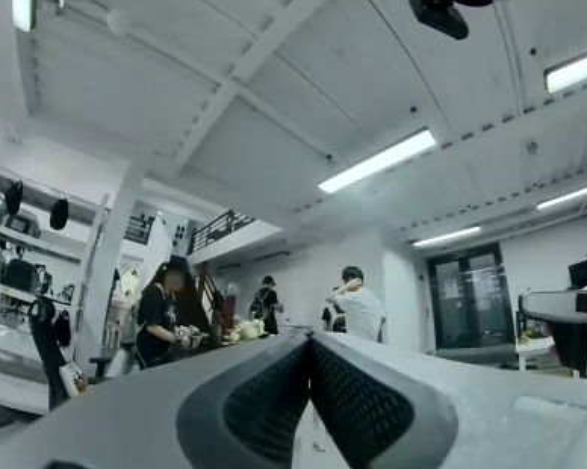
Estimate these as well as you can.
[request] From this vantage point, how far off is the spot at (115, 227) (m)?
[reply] around 2.185 m
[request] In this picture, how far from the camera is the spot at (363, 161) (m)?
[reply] around 1.918 m
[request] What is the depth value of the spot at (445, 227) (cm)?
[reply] around 375.4 cm
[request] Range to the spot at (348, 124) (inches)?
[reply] around 80.2 in
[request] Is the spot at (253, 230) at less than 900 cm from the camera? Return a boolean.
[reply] true
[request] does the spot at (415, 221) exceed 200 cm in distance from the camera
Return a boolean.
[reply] true
